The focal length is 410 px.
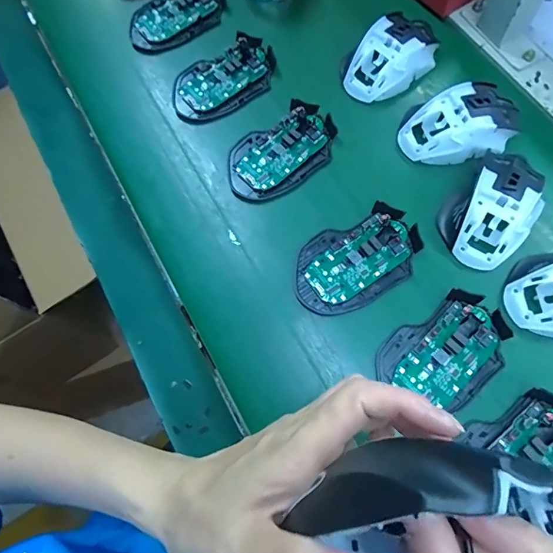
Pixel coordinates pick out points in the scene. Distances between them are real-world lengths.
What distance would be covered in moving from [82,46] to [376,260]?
1.309 ft

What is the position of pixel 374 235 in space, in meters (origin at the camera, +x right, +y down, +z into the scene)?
(0.085, -0.035, 0.350)

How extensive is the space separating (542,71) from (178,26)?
0.389m

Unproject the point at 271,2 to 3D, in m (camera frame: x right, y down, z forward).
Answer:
(-0.005, -0.306, 0.458)

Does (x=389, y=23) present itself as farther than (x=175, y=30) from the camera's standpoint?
No

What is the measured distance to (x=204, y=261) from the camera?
14.58 inches

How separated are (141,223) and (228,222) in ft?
0.264

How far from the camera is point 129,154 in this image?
16.40 inches

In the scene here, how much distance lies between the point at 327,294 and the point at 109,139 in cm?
27.8

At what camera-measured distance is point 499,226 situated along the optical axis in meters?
0.337

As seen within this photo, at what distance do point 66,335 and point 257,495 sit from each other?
20.69 inches

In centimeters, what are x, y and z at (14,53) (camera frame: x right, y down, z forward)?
(-29.0, -24.8, 46.8)

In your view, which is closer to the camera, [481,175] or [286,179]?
[481,175]

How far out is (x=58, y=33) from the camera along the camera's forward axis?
479 mm

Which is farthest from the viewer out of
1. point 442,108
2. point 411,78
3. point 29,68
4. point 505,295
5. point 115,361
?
point 115,361

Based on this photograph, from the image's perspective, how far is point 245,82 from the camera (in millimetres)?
423

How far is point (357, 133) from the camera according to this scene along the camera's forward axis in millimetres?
399

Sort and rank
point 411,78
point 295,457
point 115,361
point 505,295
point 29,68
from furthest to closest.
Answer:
point 115,361
point 29,68
point 411,78
point 505,295
point 295,457

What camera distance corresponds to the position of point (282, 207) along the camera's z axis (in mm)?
379

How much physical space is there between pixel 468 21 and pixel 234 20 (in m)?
0.263

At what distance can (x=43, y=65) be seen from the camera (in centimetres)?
45.5

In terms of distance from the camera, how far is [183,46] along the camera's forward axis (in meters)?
0.451

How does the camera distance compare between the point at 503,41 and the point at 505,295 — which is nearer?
the point at 505,295
